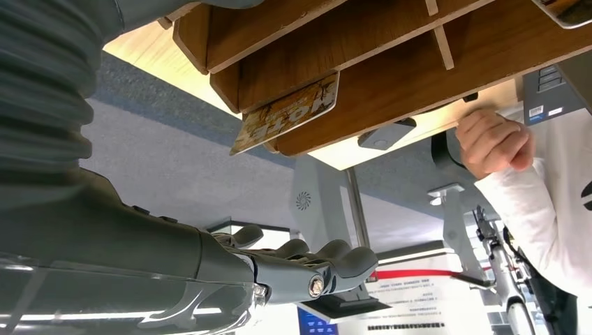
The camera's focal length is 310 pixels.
Operator: In terms of depth, which comes first from the camera: pixel (581, 319) or pixel (260, 221)?
Robot: Of the two, pixel (581, 319) and pixel (260, 221), the one nearest the camera is pixel (581, 319).
Operator: In terms of depth, which comes first from the camera: pixel (499, 259) or pixel (373, 289)?
Robot: Of the two, pixel (499, 259) and pixel (373, 289), the one nearest the camera is pixel (499, 259).
Operator: In terms of depth, which comes first from the camera: pixel (517, 272) or pixel (433, 296)?
Robot: Of the two, pixel (517, 272) and pixel (433, 296), the one nearest the camera is pixel (517, 272).
